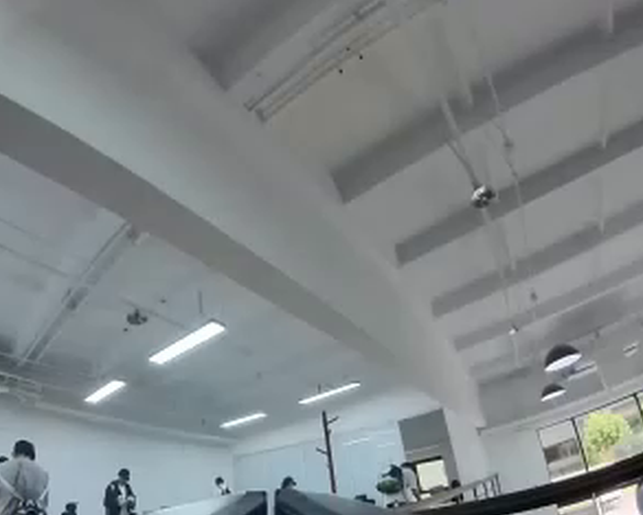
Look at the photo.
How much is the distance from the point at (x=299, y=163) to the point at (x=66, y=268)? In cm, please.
274.9 centimetres

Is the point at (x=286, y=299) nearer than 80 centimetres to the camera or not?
no

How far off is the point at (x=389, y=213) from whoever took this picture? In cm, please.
386.5 centimetres

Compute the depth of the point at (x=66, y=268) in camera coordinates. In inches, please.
120.8 inches

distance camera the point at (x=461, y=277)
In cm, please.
503.4 centimetres

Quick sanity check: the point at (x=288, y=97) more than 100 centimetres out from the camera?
yes

